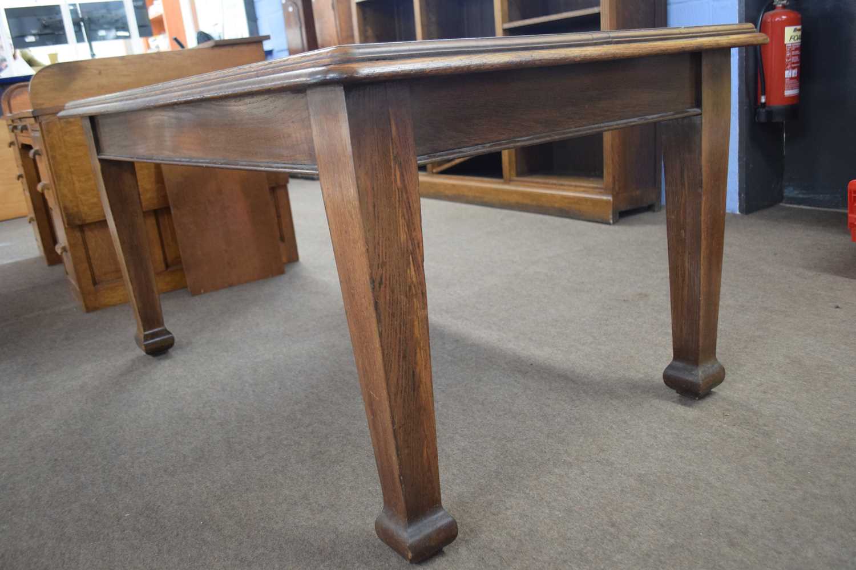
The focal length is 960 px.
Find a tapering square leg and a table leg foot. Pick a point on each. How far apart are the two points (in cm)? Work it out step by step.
Tapering square leg: at (383, 299), depth ~ 132.4 cm
Table leg foot: at (417, 533), depth ~ 143.1 cm
Offset in the image plane ~ 35.4 cm
Depth offset = 143.1 - 132.4 = 10.7 cm
Straight-line distance = sqrt(offset in the image plane**2 + depth offset**2) = sqrt(35.4**2 + 10.7**2) = 37.0 cm
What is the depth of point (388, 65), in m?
1.214
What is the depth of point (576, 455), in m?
1.683
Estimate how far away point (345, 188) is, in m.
1.282
